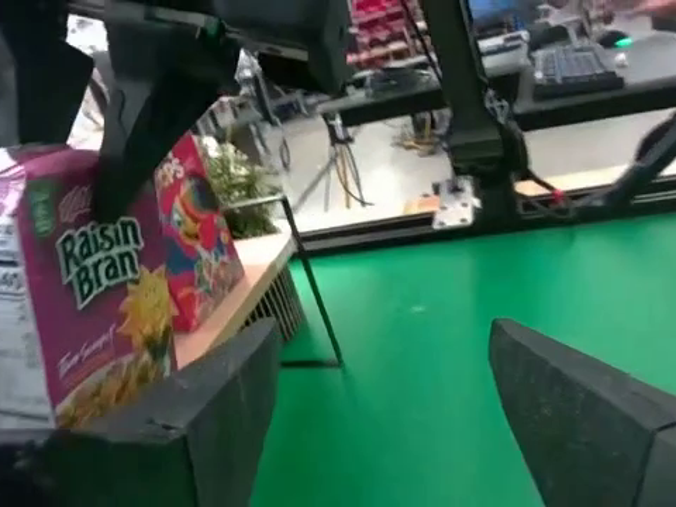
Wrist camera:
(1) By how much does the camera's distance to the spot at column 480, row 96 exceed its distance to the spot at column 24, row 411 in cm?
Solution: 32.8 cm
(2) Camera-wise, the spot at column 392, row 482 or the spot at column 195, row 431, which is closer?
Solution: The spot at column 195, row 431
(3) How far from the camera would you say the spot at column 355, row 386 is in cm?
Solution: 41.5 cm
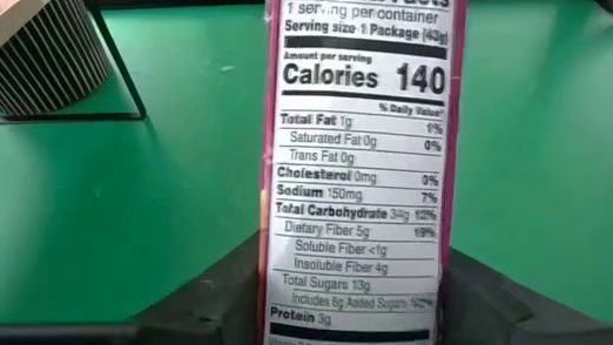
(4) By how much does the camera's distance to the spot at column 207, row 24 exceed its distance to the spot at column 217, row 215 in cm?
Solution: 20.0 cm
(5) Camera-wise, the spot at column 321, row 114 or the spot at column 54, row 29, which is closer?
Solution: The spot at column 321, row 114
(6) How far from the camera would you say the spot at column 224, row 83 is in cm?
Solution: 40.3 cm
